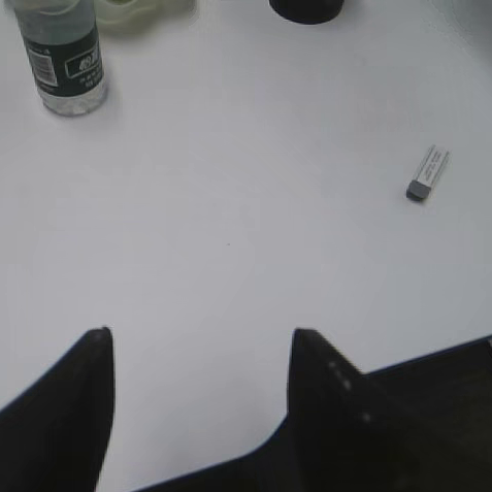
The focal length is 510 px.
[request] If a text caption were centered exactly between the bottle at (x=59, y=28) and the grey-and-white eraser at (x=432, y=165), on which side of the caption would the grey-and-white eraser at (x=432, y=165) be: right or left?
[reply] right
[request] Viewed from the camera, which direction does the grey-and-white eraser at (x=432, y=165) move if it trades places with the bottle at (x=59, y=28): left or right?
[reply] left
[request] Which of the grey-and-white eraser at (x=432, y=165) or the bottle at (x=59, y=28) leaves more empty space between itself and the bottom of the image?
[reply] the bottle
